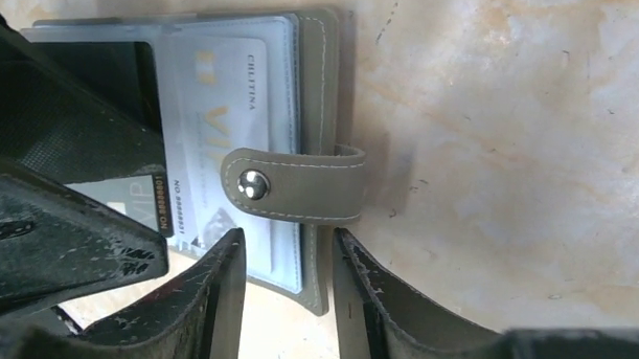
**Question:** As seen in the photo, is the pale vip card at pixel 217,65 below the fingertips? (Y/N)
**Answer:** N.

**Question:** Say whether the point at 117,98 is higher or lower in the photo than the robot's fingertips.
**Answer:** Higher.

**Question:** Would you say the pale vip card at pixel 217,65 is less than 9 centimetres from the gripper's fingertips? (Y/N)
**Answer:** Y.

